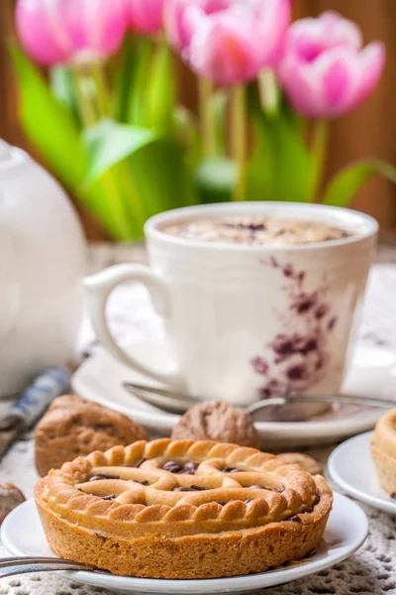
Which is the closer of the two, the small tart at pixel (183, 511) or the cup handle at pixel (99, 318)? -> small tart
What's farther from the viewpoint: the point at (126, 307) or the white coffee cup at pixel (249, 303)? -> point at (126, 307)
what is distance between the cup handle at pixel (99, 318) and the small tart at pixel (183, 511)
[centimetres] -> 16.5
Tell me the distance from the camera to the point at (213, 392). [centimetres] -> 60.4
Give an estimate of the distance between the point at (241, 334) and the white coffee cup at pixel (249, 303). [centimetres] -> 1.3
